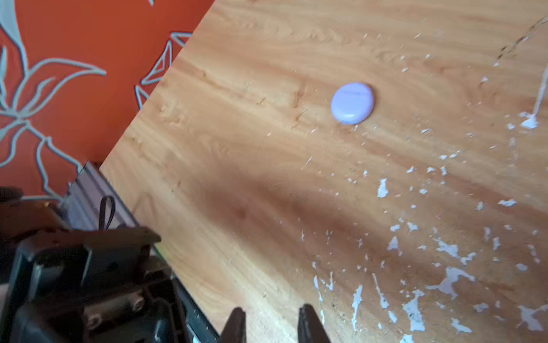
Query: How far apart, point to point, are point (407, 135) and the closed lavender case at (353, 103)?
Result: 6.9 cm.
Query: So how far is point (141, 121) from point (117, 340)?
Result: 47.7 cm.
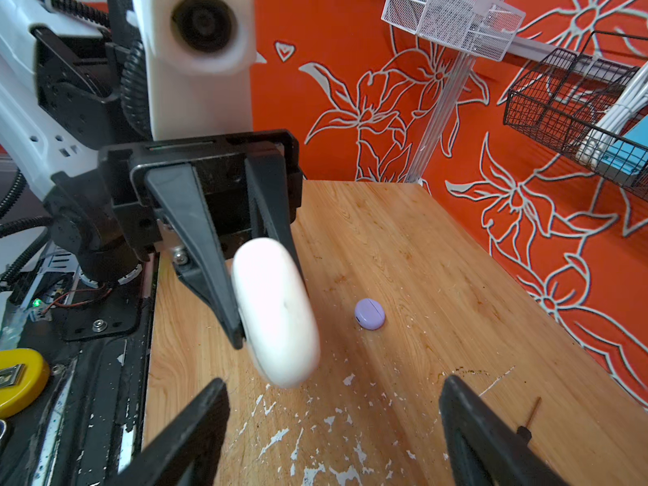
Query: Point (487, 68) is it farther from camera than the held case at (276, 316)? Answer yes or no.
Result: Yes.
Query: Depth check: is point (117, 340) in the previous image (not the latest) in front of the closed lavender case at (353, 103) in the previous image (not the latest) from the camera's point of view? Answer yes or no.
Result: Yes.
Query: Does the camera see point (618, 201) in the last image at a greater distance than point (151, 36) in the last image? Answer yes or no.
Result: Yes.
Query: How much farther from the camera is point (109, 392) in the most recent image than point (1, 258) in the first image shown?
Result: 15.0 cm.
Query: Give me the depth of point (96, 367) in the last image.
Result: 31.3 cm.
